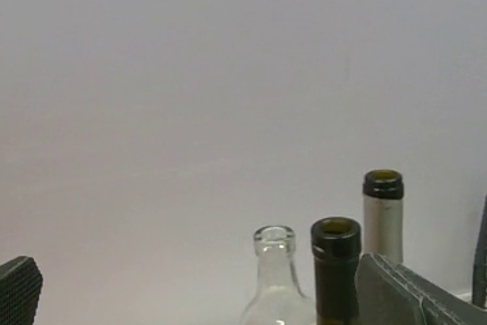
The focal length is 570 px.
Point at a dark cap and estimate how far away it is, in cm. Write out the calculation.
Pixel: (336, 231)
Edges: (312, 238), (361, 238)
Size in the image = 361 - 312 = 49 px
Actual size ≈ 2.7 cm
Depth = focal length × actual size / size in the image = 570 × 2.7 / 49 = 31.4 cm
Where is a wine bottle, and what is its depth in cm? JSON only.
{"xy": [383, 185], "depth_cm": 39.2}
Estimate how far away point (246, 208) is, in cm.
67.6
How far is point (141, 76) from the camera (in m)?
0.596
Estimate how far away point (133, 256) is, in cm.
67.5
